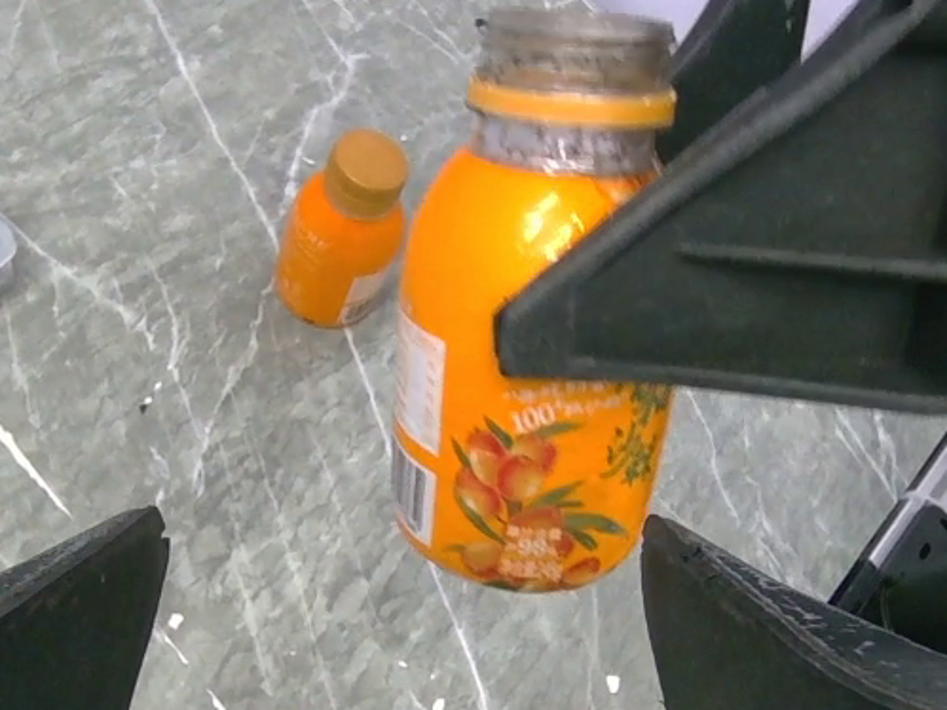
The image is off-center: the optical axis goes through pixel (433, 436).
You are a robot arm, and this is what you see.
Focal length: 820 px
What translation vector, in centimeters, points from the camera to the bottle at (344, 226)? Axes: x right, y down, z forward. (-4.7, -10.9, 42.8)
